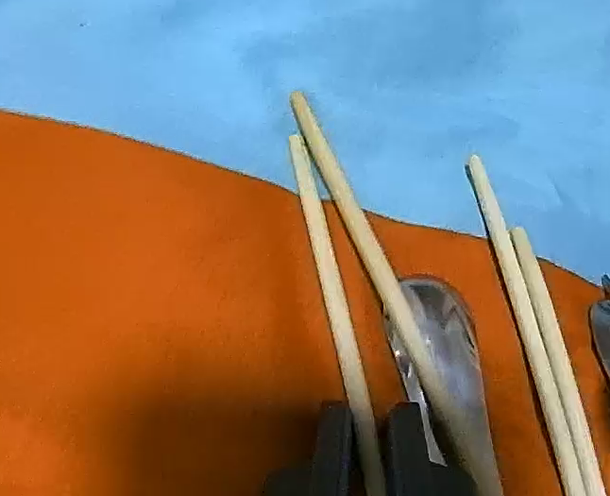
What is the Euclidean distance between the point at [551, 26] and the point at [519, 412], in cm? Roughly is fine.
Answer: 13 cm
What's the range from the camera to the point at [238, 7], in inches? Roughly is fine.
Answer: 6 in
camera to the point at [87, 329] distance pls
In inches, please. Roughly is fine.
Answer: 5 in
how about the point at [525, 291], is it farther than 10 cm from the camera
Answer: yes
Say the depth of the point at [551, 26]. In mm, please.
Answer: 173 mm
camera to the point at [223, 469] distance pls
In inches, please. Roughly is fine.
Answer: 4 in
